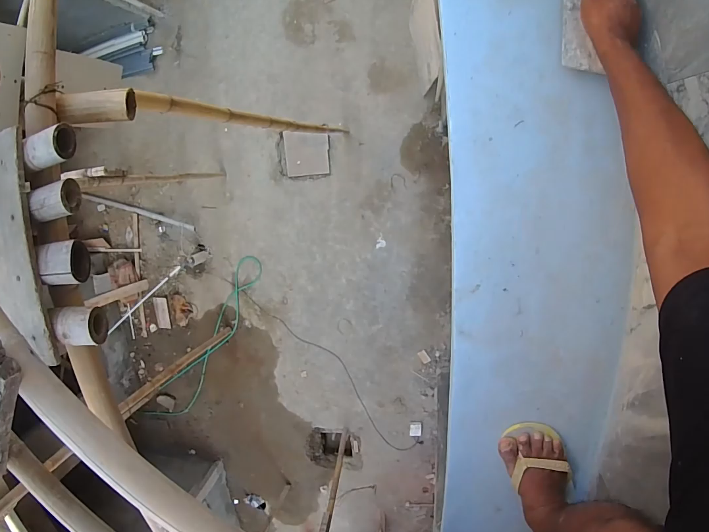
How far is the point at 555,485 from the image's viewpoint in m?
0.541

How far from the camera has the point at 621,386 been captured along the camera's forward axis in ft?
1.649

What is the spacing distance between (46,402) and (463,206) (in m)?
0.600

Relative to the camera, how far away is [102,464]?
37.7cm

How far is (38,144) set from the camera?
0.473 m

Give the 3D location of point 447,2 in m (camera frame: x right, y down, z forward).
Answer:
(0.125, -0.364, 0.462)

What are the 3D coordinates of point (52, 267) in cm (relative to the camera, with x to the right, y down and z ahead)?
(-48.8, -0.1, 52.2)

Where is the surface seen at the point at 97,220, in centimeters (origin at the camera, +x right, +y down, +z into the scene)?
(-296.4, -52.9, 398.1)

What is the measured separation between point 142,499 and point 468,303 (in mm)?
509

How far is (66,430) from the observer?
14.56 inches

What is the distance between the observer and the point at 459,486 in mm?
635

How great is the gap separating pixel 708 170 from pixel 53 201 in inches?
31.45

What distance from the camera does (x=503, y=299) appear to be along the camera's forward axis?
54.5 centimetres

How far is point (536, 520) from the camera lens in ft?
1.668

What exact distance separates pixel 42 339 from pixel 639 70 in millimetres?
883

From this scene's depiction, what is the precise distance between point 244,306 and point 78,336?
382.1 cm

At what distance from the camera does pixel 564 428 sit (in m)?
0.573
